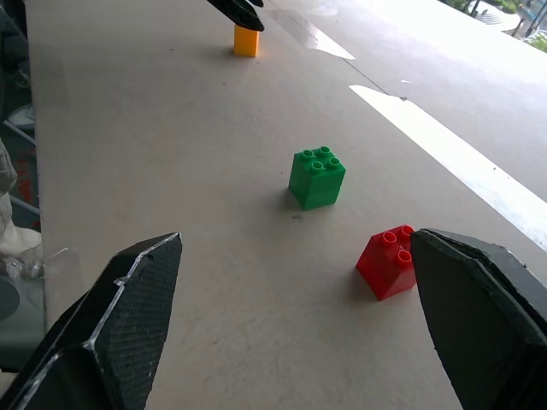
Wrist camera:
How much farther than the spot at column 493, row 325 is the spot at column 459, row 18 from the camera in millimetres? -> Approx. 606 mm.
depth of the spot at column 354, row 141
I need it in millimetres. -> Approx. 344 mm.
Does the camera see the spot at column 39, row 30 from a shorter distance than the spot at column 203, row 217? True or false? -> False.
